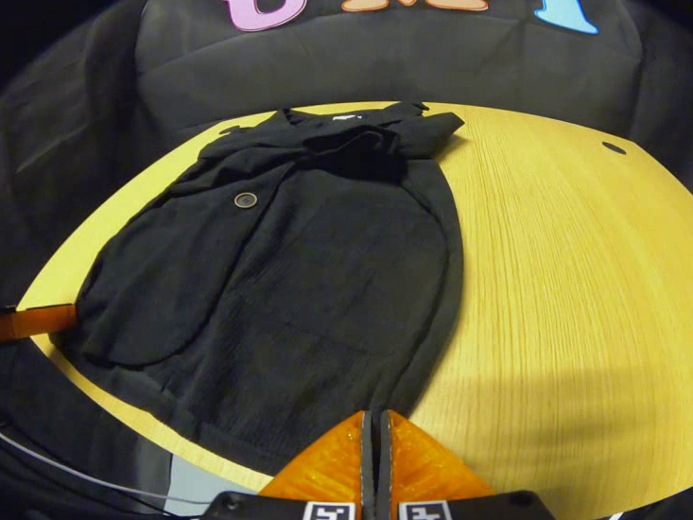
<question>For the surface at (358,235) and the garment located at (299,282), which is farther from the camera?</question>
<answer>The surface at (358,235).</answer>
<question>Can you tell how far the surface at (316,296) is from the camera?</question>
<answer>0.216 meters.</answer>
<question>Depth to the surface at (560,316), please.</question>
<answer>0.186 meters.</answer>
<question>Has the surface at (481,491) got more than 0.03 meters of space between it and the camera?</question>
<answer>Yes.</answer>
